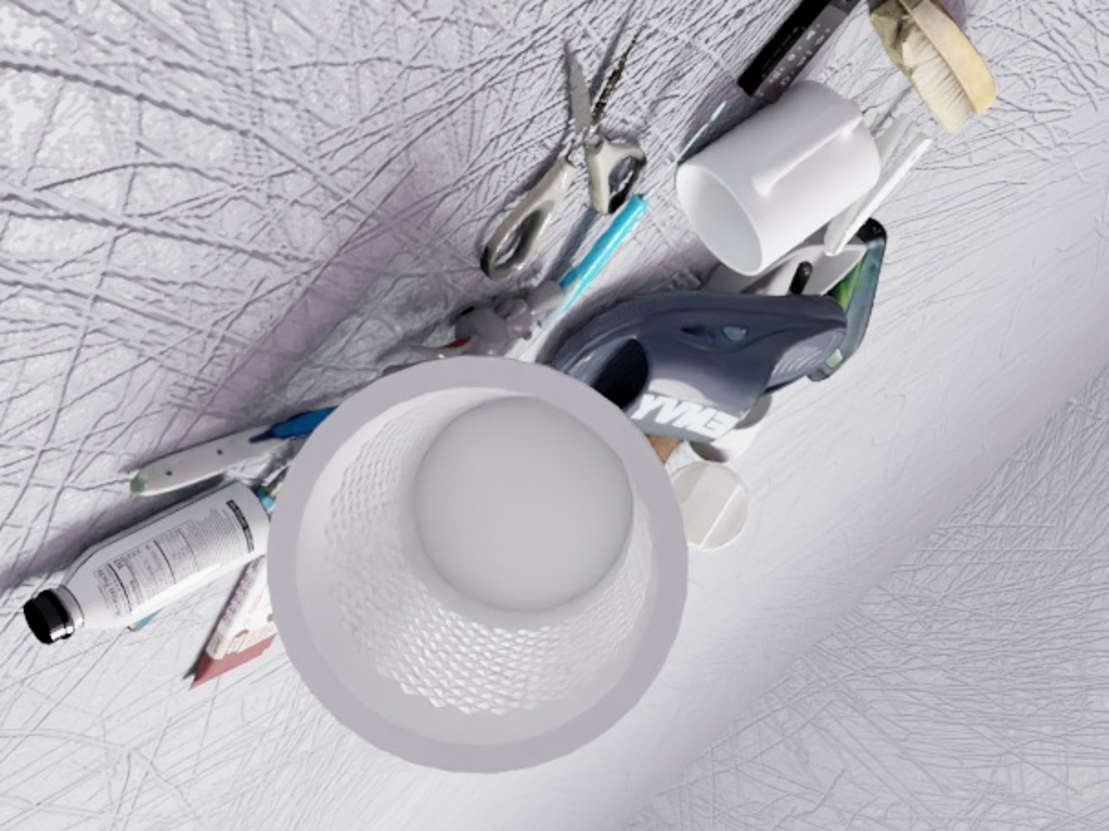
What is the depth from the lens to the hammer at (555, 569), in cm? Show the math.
Edges: (547, 401), (547, 738)
True size parallel to the image plane ≈ 25.9 cm
Size in pixels = 738 - 401 = 337 px
Focal length ≈ 1680 px
Depth = focal length * true size / size in pixels = 1680 * 25.9 / 337 = 129.1 cm
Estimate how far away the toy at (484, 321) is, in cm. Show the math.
Edges: (379, 362), (561, 308)
True size parallel to the image plane ≈ 9.9 cm
Size in pixels = sqrt((561 - 379)^2 + (362 - 308)^2) = 190 px
Depth = focal length * true size / size in pixels = 1680 * 9.9 / 190 = 87.5 cm
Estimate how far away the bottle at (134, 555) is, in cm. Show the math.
Edges: (31, 629), (268, 504)
True size parallel to the image plane ≈ 12.6 cm
Size in pixels = sqrt((268 - 31)^2 + (629 - 504)^2) = 268 px
Depth = focal length * true size / size in pixels = 1680 * 12.6 / 268 = 79.0 cm
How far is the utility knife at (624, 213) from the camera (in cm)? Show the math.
Edges: (708, 120), (548, 329)
True size parallel to the image plane ≈ 14.0 cm
Size in pixels = sqrt((708 - 548)^2 + (329 - 120)^2) = 263 px
Depth = focal length * true size / size in pixels = 1680 * 14.0 / 263 = 89.4 cm
